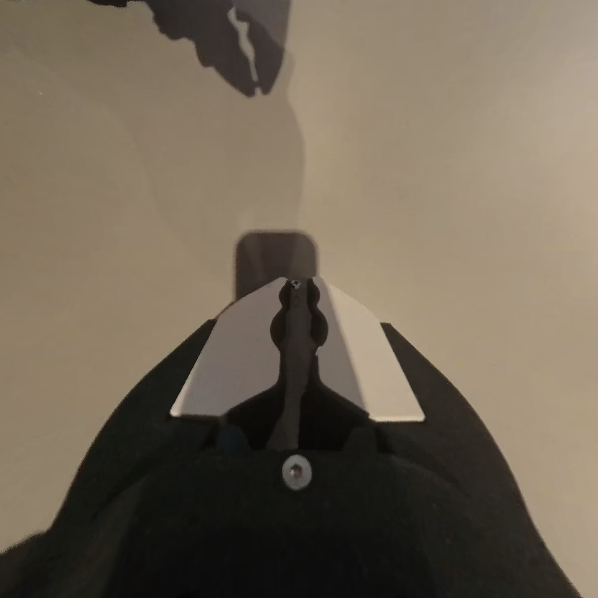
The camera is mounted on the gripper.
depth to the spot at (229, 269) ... 14.7 cm
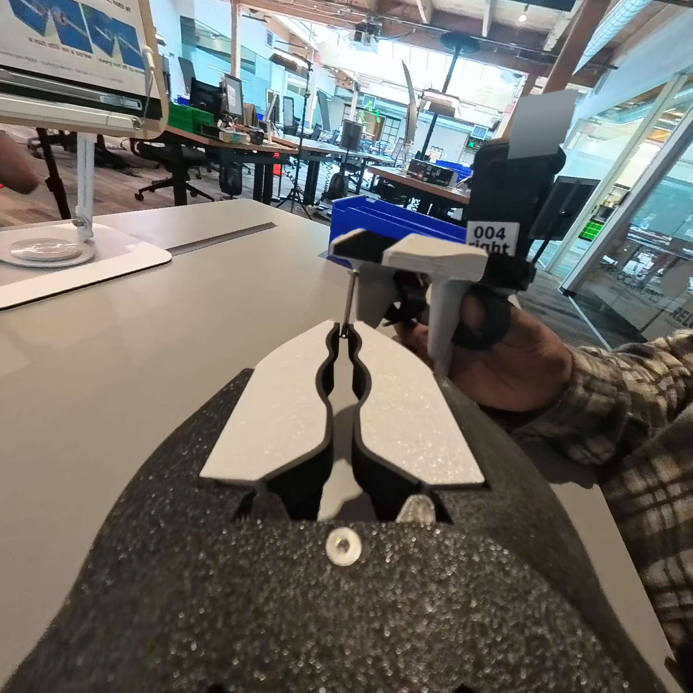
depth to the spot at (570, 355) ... 21.6 cm
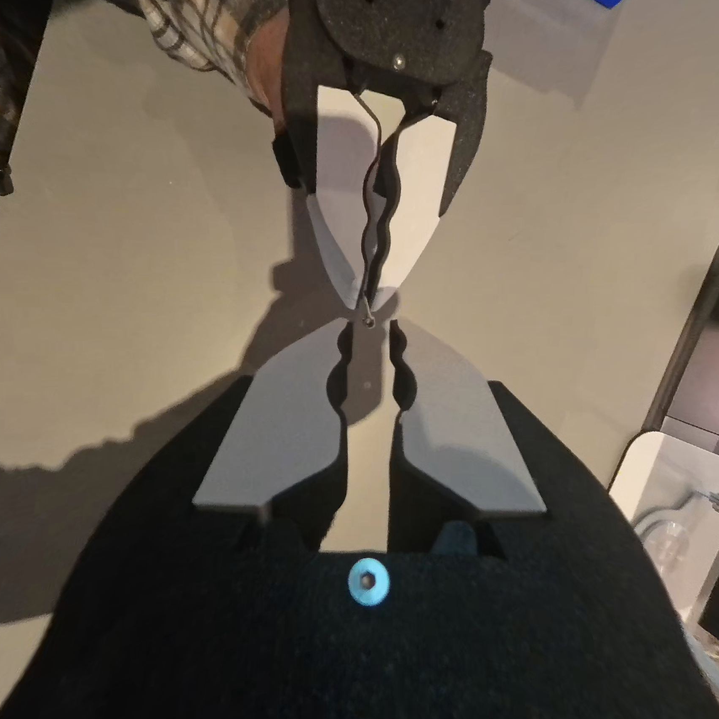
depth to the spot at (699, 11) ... 27.9 cm
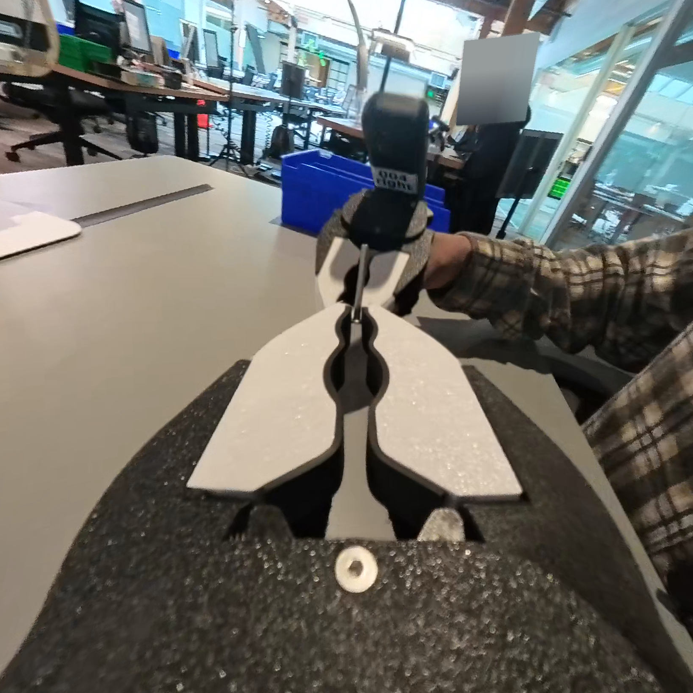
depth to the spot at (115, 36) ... 305.9 cm
